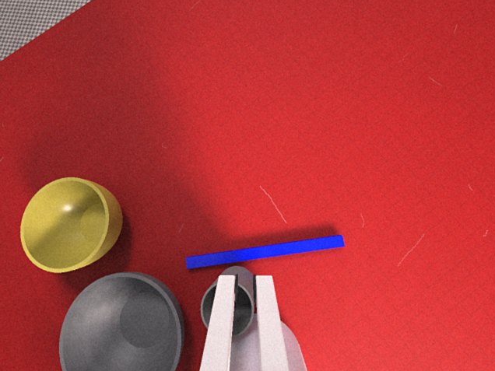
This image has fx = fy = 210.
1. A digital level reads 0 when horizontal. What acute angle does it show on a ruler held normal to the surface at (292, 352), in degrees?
1
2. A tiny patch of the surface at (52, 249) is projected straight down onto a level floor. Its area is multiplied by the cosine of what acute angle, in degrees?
73
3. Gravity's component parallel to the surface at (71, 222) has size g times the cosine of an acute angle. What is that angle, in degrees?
46
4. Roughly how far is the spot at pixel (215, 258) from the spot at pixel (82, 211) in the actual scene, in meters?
0.164
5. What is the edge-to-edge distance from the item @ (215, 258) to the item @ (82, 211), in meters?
0.071
